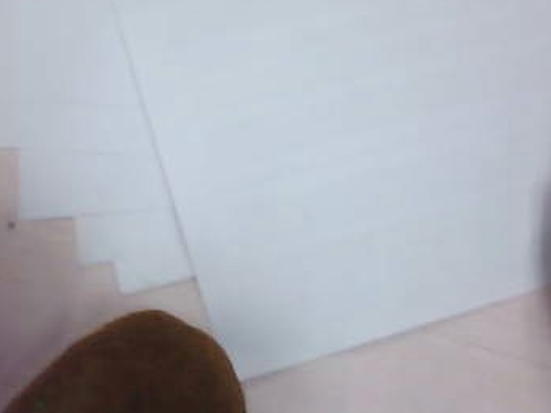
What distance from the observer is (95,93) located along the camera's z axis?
0.254 metres

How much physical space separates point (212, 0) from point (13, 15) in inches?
2.93

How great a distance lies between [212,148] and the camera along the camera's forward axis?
25.5cm

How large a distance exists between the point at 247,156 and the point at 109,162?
0.048 metres

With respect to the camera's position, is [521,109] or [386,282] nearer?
[386,282]

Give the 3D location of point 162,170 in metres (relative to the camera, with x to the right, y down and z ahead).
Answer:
(-0.039, -0.012, 0.250)

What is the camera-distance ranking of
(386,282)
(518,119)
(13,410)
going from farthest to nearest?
(518,119) > (386,282) > (13,410)

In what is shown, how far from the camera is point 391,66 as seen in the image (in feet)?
0.909

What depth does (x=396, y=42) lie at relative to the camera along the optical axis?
28.1 cm

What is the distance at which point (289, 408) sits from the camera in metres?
0.233

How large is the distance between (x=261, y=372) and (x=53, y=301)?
0.070 m

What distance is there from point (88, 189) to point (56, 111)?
3.2cm

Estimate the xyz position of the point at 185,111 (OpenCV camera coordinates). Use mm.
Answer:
(-32, -34, 258)

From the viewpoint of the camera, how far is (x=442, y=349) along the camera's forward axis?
0.247m

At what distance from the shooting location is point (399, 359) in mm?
243

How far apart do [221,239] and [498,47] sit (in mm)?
133

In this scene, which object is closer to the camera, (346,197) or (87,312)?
(87,312)

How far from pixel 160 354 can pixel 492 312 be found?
0.121 metres

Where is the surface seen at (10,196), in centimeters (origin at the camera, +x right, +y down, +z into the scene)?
(-8.9, -0.3, 23.8)

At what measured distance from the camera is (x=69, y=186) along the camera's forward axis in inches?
9.54

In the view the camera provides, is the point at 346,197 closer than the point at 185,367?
No

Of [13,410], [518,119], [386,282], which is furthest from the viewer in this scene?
[518,119]

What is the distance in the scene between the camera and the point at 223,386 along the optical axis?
190mm
